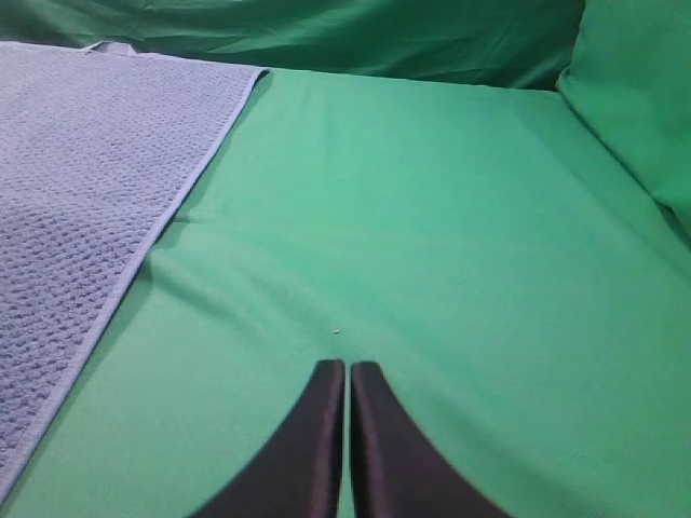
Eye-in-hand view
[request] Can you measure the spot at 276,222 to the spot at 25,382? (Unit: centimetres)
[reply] It's about 19.2 cm.
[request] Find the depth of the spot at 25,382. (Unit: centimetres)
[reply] About 27.2 cm.
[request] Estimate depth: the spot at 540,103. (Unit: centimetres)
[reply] About 62.6 cm.
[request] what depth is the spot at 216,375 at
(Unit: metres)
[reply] That's 0.286 m.
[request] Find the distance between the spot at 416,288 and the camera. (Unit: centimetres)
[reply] Somewhere near 35.0 cm.
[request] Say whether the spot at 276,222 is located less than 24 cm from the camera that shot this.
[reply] Nope.
